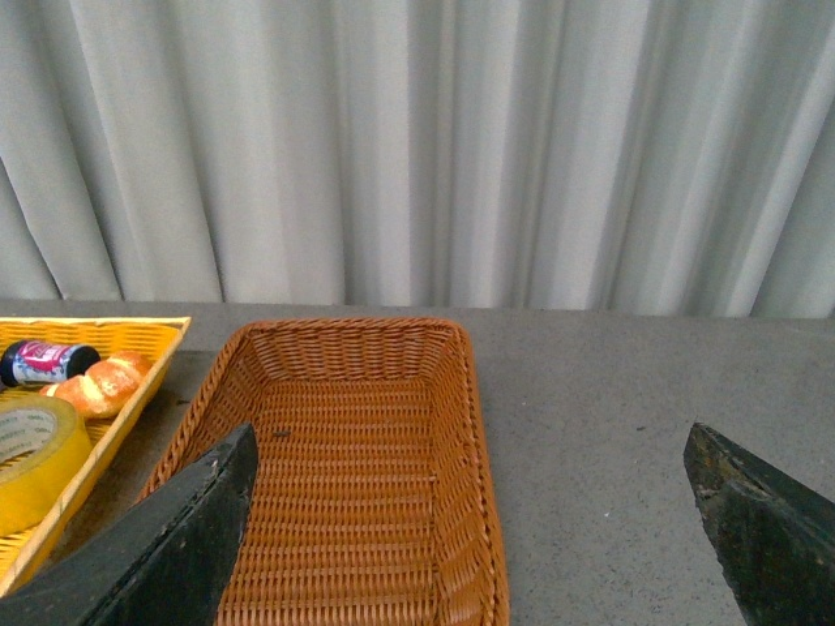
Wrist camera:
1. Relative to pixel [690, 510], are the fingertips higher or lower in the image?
higher
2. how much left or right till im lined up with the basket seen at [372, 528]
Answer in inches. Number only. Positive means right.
-1.7
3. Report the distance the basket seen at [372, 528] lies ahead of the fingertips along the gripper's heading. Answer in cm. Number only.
19.1
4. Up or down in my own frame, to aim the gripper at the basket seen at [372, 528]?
down
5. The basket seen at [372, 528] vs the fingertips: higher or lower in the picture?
lower
